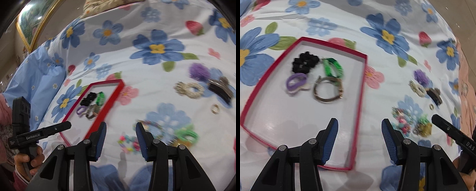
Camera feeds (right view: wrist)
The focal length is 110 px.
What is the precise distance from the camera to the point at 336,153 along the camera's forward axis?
163 millimetres

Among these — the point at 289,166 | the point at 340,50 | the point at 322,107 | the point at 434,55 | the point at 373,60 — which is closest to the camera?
the point at 289,166

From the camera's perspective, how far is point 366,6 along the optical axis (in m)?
0.359

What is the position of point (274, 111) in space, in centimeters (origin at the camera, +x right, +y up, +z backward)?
(-15.7, -3.1, -15.4)

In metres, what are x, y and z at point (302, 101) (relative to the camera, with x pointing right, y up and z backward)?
(-0.107, -0.012, -0.190)

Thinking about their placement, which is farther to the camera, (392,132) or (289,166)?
(392,132)

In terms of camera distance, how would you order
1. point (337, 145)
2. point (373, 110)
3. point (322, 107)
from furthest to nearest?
point (373, 110) → point (322, 107) → point (337, 145)

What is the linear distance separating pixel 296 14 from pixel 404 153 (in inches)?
19.09

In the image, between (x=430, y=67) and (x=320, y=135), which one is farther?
(x=430, y=67)

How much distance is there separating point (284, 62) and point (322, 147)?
24.1 centimetres

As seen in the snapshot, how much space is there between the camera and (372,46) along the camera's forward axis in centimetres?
36.0

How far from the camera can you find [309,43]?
10.63 inches

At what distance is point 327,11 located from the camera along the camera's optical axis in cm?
32.7

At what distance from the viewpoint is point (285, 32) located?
0.246m

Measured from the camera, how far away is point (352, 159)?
0.498 feet

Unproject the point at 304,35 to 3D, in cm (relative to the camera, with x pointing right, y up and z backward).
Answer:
(-17.9, 20.2, -28.6)

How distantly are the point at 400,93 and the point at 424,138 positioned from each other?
6.18 inches

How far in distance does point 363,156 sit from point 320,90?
15.7 centimetres

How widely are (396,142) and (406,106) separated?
239 millimetres

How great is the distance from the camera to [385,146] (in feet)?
0.646

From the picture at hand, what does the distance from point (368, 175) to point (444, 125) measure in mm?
151

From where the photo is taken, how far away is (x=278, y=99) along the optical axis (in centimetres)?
16.9

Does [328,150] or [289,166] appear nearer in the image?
[289,166]
